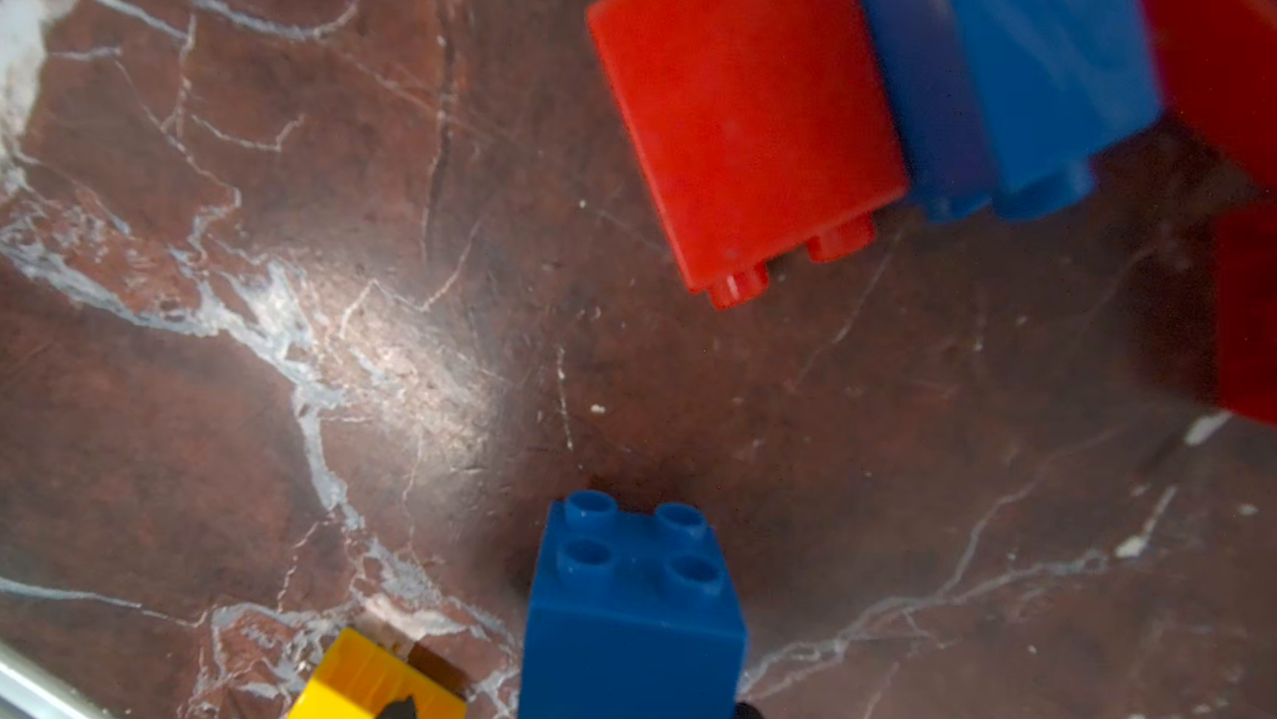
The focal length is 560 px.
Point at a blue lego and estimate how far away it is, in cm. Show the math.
Pixel: (634, 654)
Edges: (524, 646), (736, 683)
Apparent span = √((736 - 524)² + (683 - 646)²) = 215 px
Actual span ≈ 3.1 cm
Distance = focal length · actual span / apparent span = 560 · 3.1 / 215 = 8.1 cm
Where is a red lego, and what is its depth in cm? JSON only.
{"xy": [733, 38], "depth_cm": 7.3}
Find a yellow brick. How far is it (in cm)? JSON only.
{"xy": [363, 678], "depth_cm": 11.4}
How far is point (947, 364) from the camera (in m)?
0.097
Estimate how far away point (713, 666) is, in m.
0.080
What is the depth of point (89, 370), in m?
0.111
